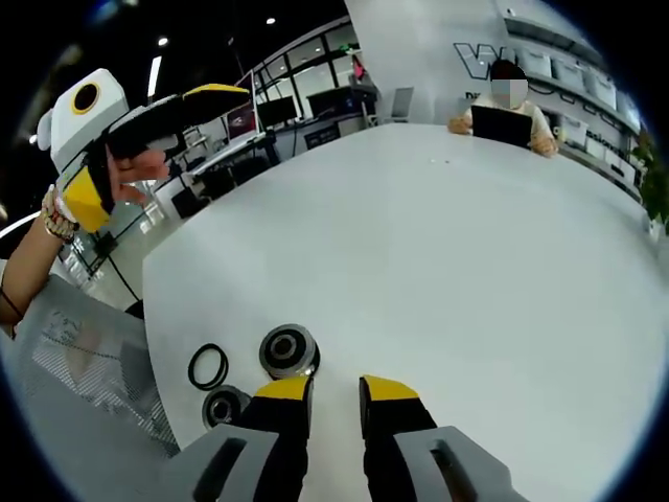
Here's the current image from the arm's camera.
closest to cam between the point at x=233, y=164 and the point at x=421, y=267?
point at x=421, y=267
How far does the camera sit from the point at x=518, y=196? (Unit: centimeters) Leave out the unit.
25.9
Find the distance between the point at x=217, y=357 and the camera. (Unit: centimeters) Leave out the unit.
16.8
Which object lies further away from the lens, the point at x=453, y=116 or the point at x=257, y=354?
point at x=453, y=116
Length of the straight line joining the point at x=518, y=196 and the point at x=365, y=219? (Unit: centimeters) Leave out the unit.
27.0
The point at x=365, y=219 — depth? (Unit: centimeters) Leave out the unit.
28.1
